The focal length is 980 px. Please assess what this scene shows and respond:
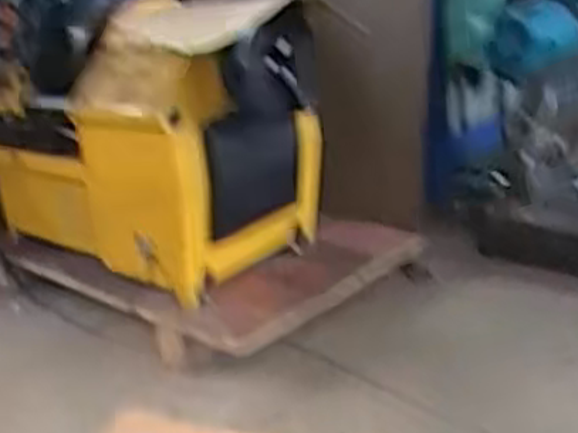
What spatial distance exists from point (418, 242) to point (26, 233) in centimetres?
66.5

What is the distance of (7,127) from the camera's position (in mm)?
1577

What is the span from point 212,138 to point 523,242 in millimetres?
554

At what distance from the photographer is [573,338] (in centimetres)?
147.8

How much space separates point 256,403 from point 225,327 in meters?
0.129

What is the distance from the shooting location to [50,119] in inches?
59.39

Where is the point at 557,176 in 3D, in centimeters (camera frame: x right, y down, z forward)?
(42.5, -6.7, 165.9)

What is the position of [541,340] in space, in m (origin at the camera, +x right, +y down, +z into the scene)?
(0.356, 0.173, 1.498)

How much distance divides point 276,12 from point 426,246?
55.3 centimetres

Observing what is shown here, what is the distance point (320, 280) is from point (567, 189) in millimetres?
416

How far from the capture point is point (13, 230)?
1702 millimetres

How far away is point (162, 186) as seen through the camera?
1381 millimetres

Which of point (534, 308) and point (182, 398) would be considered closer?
point (182, 398)

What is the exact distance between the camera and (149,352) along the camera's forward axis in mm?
1442

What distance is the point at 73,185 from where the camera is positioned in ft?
4.974

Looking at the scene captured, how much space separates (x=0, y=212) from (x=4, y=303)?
6.49 inches

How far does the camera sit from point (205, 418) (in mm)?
1352

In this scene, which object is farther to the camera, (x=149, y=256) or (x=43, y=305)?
(x=43, y=305)

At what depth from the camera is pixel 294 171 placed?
56.63 inches

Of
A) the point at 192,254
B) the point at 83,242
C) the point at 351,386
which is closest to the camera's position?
the point at 351,386

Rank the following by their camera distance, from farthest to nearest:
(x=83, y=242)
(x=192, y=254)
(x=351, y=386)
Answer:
(x=83, y=242), (x=192, y=254), (x=351, y=386)

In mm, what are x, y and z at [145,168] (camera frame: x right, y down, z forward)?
(-201, -67, 1373)
